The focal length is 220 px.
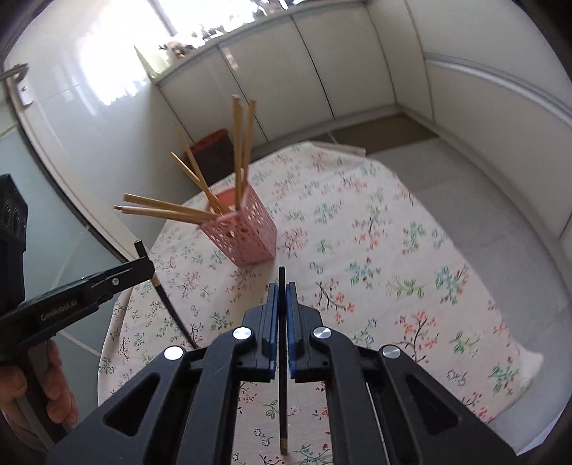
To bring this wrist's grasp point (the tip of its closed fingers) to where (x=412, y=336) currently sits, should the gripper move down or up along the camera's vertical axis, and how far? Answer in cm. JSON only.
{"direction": "down", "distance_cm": 6.3}

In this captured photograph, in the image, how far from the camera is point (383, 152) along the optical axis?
84.2 cm

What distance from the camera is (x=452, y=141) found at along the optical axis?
0.66 m

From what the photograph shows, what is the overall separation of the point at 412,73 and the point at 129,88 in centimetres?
128.9

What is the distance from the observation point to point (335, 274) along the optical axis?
0.27 metres

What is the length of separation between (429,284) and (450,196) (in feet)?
1.79

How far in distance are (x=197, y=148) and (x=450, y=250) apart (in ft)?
3.94

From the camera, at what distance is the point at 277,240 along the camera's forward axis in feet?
1.15

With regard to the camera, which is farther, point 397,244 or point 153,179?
point 153,179

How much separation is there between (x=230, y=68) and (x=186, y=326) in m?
1.14

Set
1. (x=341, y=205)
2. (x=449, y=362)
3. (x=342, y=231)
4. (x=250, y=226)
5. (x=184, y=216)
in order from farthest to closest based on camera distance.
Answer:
(x=341, y=205) → (x=342, y=231) → (x=250, y=226) → (x=184, y=216) → (x=449, y=362)

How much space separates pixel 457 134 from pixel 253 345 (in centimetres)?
95.8

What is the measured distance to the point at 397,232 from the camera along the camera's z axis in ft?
0.87

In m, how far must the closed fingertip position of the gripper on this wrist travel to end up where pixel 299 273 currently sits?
0.16

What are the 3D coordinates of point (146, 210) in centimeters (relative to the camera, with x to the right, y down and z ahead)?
(-15.3, -2.9, 21.4)

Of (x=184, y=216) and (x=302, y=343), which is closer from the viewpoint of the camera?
(x=302, y=343)

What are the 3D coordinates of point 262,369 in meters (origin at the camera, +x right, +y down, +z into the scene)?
(-0.006, 0.040, 0.058)

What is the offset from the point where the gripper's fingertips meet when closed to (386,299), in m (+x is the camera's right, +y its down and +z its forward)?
(0.113, 0.032, 0.086)

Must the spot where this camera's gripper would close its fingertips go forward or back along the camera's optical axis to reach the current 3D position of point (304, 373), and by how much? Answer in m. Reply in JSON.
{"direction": "back", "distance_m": 0.071}

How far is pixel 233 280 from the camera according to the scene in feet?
1.08

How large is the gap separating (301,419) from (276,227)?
0.945ft

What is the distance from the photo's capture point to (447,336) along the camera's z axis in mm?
156

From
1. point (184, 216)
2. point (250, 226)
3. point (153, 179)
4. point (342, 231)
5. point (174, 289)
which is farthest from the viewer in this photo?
point (153, 179)

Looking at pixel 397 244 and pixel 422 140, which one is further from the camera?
pixel 422 140

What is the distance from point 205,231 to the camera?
288 millimetres

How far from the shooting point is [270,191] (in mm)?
453

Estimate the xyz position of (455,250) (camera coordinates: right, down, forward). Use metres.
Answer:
(0.212, 0.017, 0.208)
